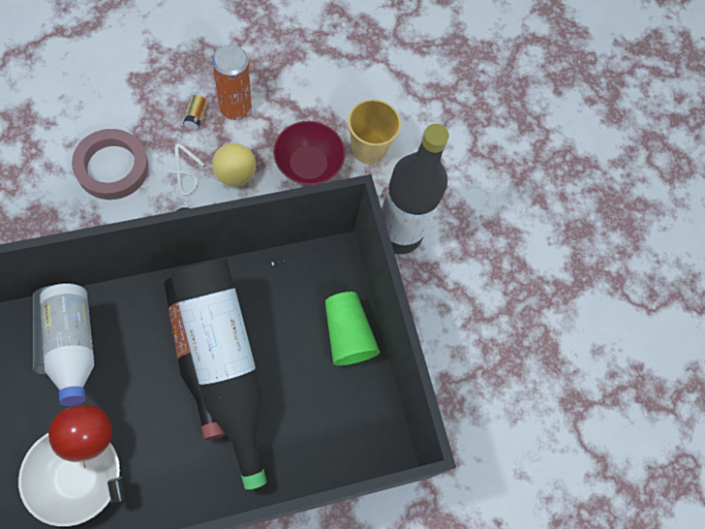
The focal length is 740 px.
**How much further from the camera does the surface at x=482, y=141 appear to be than the cylinder at x=117, y=490 (mm)? Digits only.**
298

**Quick check: how far is the cup at x=372, y=129 from the cylinder at x=117, y=490 (mm)? Digits only.**
666

**Straight-line distance, the surface at x=369, y=213 to the surface at x=179, y=323 (mm)? Digits only.**
304

**Depth to the cup at x=372, y=129, please. (Unit: mm) Digits only.**
1207

**Camera distance of the surface at x=441, y=47 (mm)? Digits only.**
1295

**Check whether the distance from the camera to the surface at x=383, y=315 is below 700 mm.**
no

